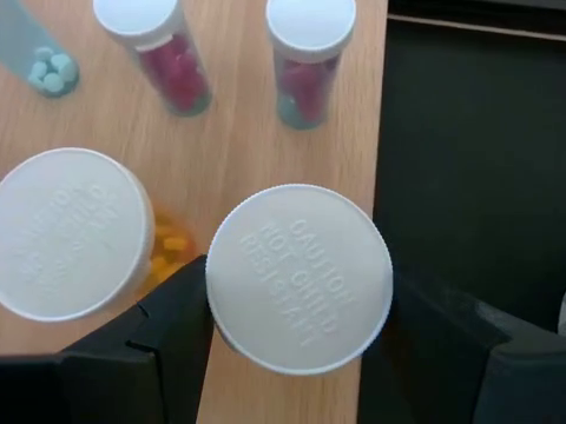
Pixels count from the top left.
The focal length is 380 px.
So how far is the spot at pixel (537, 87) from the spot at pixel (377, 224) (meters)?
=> I'd say 0.125 meters.
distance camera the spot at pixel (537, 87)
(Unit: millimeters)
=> Roughly 227 millimeters from the viewpoint.
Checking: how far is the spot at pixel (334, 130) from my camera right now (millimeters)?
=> 178 millimeters or so.
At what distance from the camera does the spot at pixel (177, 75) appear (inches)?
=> I'd say 5.7 inches.
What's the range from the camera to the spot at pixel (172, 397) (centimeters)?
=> It's 6.9 centimeters away.
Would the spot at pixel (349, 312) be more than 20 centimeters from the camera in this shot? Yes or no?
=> no
